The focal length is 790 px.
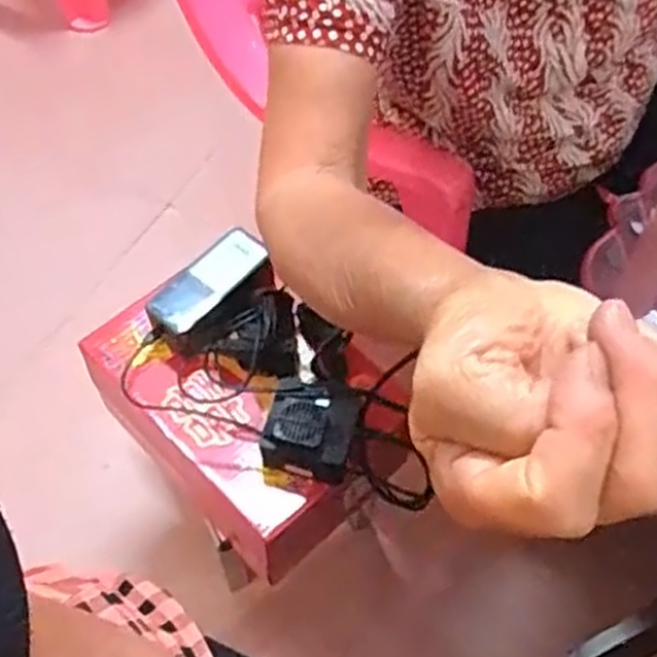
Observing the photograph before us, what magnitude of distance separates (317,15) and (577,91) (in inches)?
12.38

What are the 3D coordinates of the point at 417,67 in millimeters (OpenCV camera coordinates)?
(67, -195, 588)

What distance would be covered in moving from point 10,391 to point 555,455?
1.123m

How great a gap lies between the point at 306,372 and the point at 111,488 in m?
0.498

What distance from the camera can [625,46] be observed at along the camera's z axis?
62.7 centimetres

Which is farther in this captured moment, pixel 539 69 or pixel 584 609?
pixel 584 609

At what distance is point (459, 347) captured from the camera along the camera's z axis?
233 millimetres

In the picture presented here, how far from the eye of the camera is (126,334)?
2.614ft

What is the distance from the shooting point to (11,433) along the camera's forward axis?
46.24 inches

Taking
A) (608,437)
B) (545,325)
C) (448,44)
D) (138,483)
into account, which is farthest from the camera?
(138,483)

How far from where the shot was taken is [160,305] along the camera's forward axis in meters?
0.776

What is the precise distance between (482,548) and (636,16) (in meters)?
0.666

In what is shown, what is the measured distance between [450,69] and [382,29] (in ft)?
0.327

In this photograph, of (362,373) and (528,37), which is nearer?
(528,37)

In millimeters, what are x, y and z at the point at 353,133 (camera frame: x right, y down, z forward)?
(15, -114, 458)

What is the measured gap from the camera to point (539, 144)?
0.686m

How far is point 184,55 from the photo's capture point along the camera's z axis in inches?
57.29

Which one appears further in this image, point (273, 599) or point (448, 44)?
point (273, 599)

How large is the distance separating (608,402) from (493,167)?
545 mm

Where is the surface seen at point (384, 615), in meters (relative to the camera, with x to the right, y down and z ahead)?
(0.073, 0.374, 1.029)

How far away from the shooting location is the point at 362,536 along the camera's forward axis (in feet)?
3.419

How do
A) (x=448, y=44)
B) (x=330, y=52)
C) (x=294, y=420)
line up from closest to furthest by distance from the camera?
(x=330, y=52)
(x=448, y=44)
(x=294, y=420)

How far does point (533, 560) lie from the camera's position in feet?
3.286
